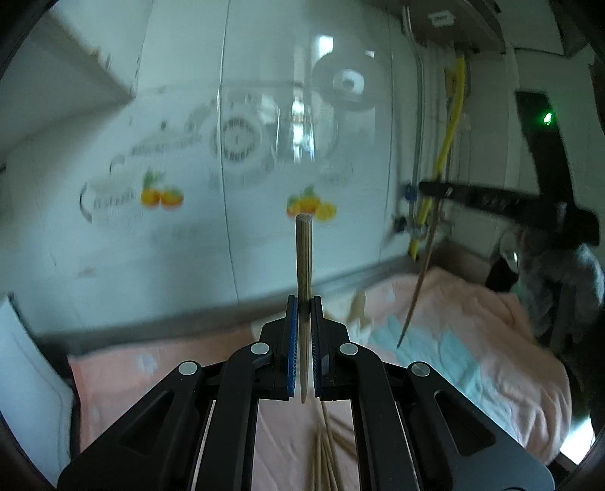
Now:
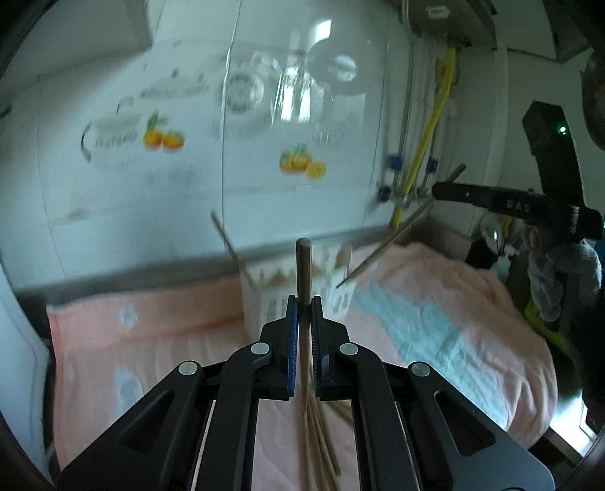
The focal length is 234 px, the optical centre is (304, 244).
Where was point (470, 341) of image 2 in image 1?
[487, 372]
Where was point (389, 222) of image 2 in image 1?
[407, 254]
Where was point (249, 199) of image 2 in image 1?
[258, 249]
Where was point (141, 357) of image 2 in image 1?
hidden
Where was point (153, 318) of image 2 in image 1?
[172, 365]
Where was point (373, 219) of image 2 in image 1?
[390, 251]
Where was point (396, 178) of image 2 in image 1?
[411, 208]
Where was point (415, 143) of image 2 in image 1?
[430, 166]
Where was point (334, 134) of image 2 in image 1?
[342, 170]
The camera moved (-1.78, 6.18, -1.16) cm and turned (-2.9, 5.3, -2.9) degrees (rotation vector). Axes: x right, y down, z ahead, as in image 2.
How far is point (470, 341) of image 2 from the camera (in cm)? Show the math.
Match in image 1: (487, 372)
Lens distortion: too large to triangulate
Depth by eye ≈ 37.4 cm
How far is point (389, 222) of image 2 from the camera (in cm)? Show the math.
Match in image 1: (407, 254)
Lens distortion: too large to triangulate
Depth by eye ≈ 61.8 cm
